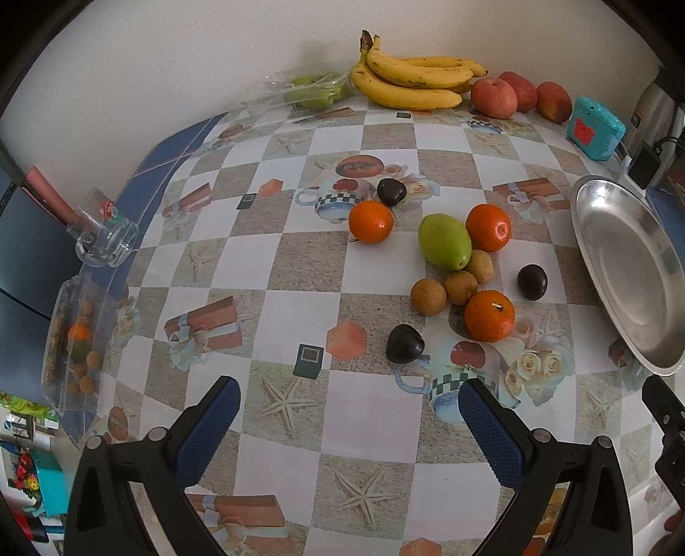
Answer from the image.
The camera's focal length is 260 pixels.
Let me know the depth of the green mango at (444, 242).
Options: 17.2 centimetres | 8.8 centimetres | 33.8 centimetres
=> 17.2 centimetres
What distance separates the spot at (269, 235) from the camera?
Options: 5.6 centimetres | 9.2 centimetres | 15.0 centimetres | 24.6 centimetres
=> 24.6 centimetres
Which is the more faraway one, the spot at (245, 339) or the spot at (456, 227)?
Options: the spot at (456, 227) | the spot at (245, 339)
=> the spot at (245, 339)
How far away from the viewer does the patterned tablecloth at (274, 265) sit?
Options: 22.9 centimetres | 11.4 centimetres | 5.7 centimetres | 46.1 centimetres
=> 22.9 centimetres
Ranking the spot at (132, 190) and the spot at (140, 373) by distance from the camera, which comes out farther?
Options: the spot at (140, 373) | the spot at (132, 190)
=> the spot at (132, 190)
